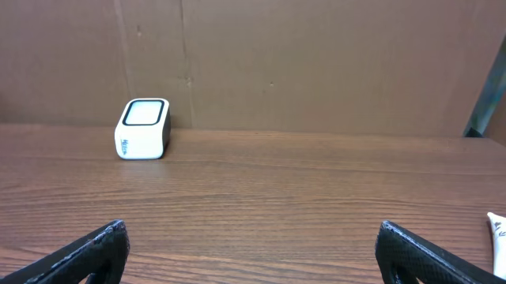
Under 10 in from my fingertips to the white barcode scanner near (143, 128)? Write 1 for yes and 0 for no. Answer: 0
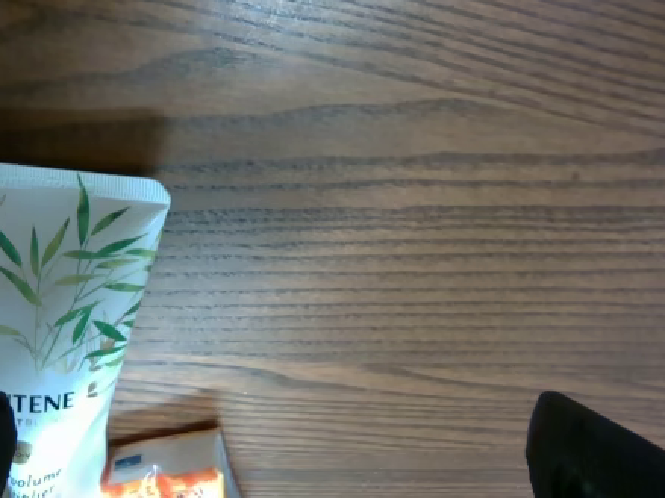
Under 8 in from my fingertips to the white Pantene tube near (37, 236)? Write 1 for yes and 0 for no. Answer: 1
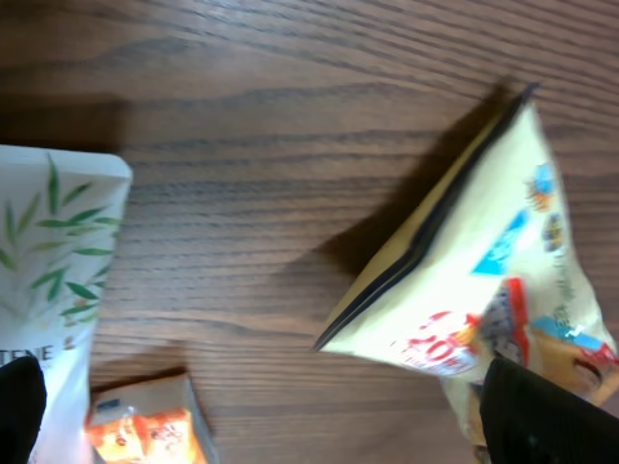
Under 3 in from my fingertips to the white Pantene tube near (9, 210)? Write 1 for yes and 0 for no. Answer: 0
